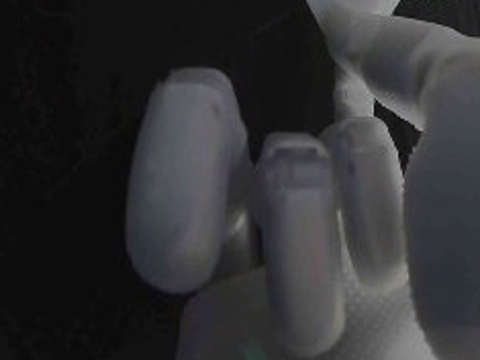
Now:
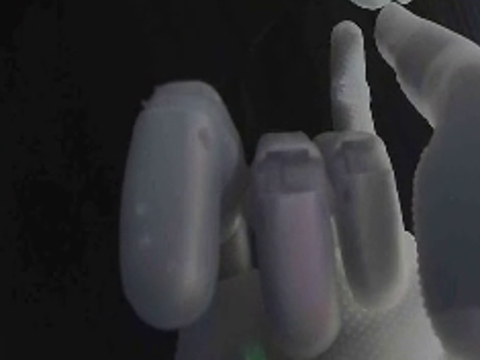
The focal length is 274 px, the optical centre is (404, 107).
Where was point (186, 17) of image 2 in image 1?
out of view
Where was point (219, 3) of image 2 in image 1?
out of view
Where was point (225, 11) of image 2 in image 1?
out of view
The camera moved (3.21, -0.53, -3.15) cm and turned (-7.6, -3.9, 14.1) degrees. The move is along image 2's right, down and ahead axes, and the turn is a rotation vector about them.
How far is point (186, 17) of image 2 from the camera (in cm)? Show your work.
In image 1: out of view, so can't triangulate
Estimated depth ≈ 47.0 cm
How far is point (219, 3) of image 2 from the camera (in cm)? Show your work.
In image 1: out of view, so can't triangulate
Estimated depth ≈ 53.5 cm
